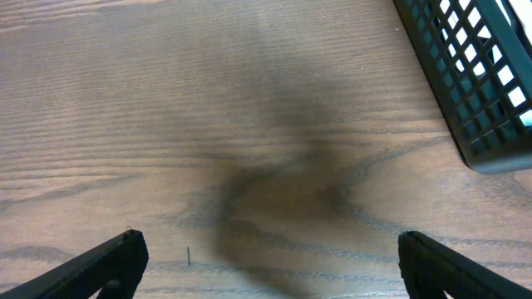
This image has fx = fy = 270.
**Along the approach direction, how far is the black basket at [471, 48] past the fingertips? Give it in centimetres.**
10.2

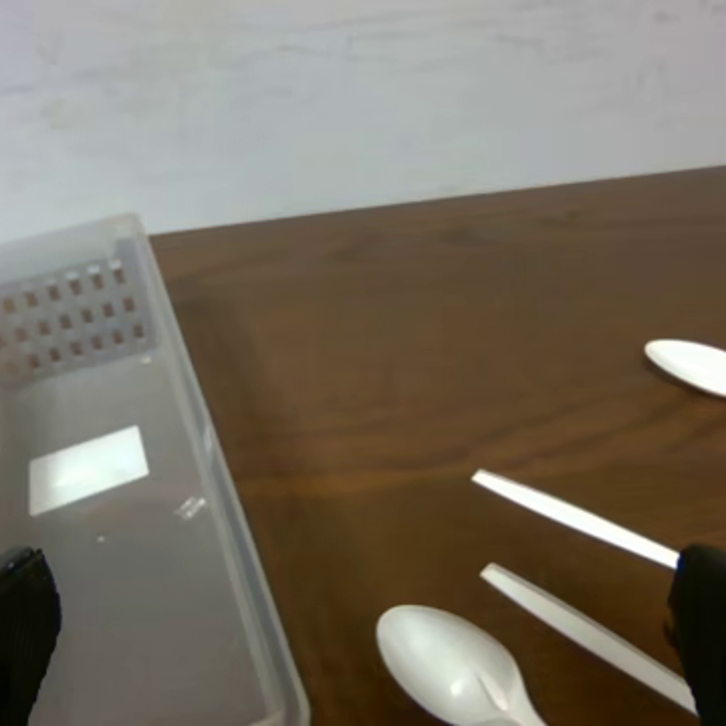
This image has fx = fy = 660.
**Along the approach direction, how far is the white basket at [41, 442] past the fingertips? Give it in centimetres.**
24.9

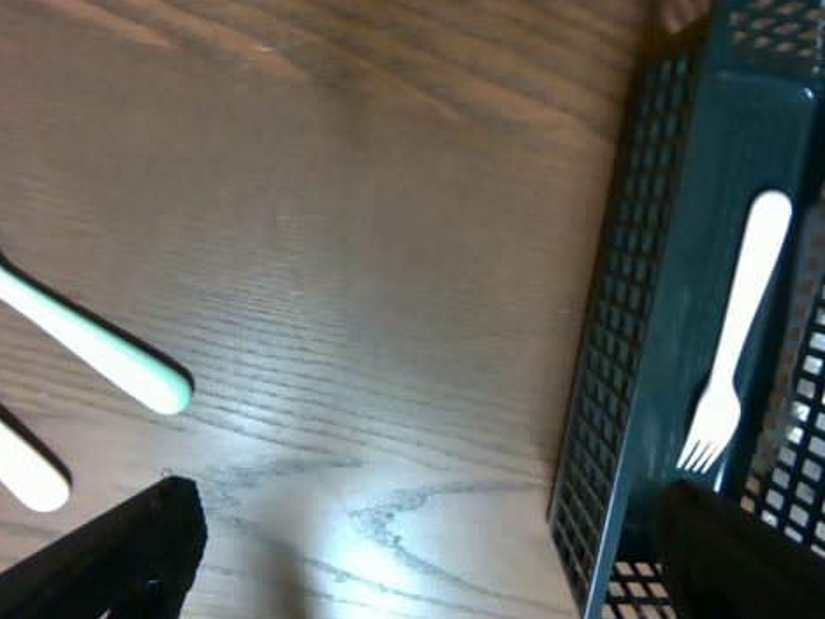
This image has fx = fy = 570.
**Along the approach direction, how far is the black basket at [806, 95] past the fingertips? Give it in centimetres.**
23.8

